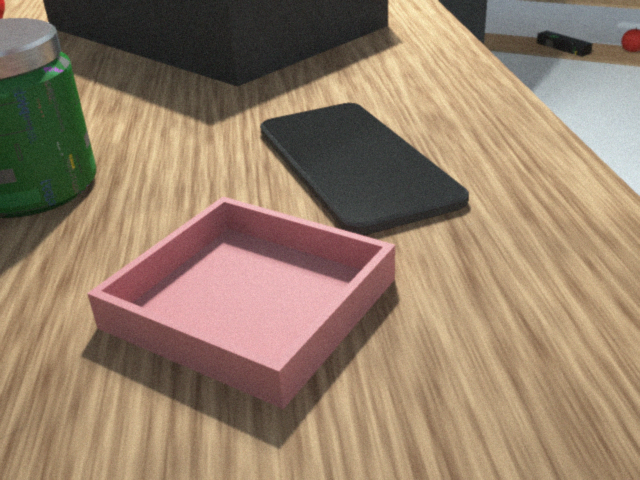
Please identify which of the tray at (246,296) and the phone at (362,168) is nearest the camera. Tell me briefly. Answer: The tray is in front.
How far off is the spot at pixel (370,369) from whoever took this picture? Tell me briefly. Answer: 29.5 cm from the camera.
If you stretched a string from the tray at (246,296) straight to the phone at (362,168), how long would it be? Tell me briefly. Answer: approx 13.1 cm
